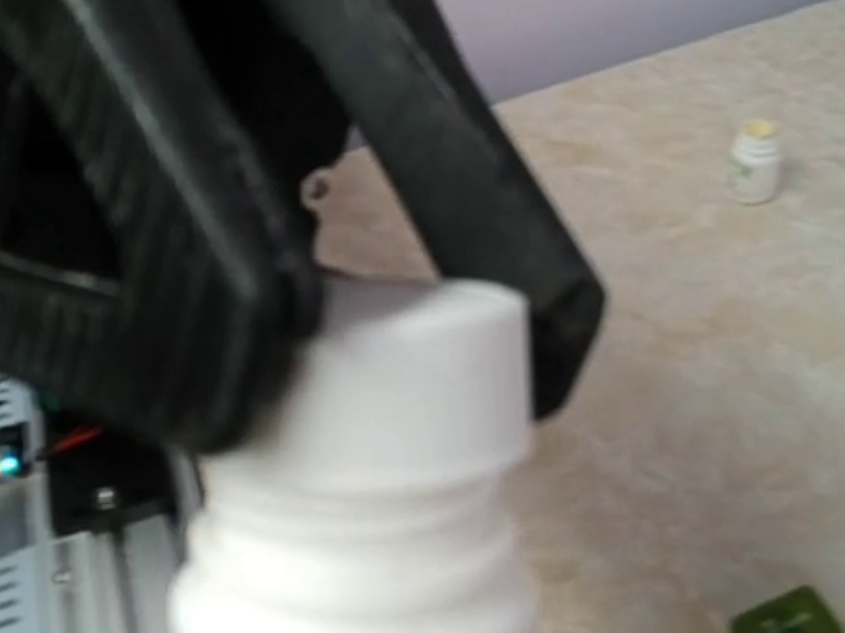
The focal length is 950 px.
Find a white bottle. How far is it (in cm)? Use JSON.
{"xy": [354, 561], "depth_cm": 6.8}
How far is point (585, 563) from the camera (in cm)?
40.5
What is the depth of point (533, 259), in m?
0.085
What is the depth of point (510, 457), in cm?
7.2
